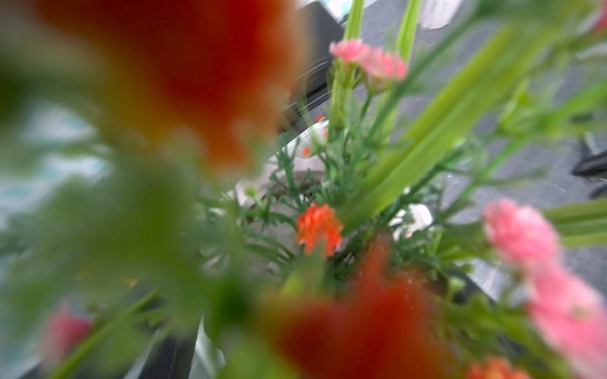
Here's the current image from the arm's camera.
How far does the camera sit from the point at (117, 162)? No need to be exact. Reply in plain English.
Answer: It's 0.05 m away.
Check whether the distance from the camera to the point at (80, 296) is below 0.096 m.
Answer: Yep.
I need to know: is the point at (172, 363) over 0.04 m from the camera?
Answer: Yep.
Compute the depth of the point at (98, 191) in camera coordinates. No need to be exact. Reply in plain English.
Answer: Close to 0.05 m.
Range to the point at (117, 153)? No need to be exact. Reply in plain English.
Answer: Its depth is about 0.05 m.
What is the distance between the point at (117, 153) and the point at (172, 363), measured point to point? No need to be exact. Reply in plain English.
Answer: That's roughly 0.06 m.
